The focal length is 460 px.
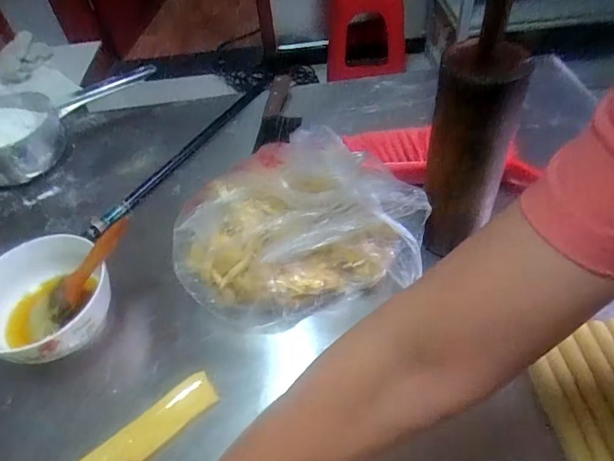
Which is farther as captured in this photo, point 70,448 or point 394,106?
point 394,106

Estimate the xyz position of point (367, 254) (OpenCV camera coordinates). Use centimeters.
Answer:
(6.7, 2.6, 51.7)

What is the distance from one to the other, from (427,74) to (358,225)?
0.50m

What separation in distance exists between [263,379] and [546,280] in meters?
0.34

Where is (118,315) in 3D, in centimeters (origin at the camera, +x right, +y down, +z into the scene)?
(-22.5, 10.1, 54.8)

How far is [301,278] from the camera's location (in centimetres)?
50.3

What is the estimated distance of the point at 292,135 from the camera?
573 millimetres

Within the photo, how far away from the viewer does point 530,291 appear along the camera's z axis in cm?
22.7

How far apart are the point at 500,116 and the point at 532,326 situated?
10.59 inches

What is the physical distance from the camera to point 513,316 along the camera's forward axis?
9.13 inches

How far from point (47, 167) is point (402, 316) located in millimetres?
710

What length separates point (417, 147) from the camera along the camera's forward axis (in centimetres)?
65.1

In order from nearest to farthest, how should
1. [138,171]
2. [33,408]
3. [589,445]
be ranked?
[589,445] → [33,408] → [138,171]

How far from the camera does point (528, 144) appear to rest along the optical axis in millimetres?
752

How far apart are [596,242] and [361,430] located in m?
0.16

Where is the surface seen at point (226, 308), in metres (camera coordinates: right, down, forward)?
(-0.089, 0.086, 0.510)

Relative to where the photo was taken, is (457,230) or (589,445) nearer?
(589,445)

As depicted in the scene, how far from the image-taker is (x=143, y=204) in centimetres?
66.9

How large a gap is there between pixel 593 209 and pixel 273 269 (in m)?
0.34

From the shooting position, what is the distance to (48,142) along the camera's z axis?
2.448 ft

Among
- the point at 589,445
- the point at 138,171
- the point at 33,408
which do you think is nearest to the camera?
the point at 589,445

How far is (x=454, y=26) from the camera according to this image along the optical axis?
2.28m
